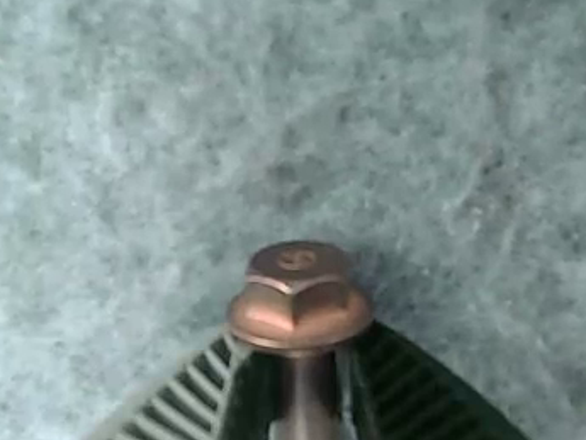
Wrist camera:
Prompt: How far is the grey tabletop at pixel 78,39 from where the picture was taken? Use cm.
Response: 11.1

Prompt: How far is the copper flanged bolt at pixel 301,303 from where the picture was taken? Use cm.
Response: 10.2

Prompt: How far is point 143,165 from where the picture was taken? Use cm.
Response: 11.5

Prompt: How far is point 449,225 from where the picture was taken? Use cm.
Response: 11.4

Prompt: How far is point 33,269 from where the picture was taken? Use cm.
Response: 12.1

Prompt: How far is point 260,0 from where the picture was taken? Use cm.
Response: 10.7

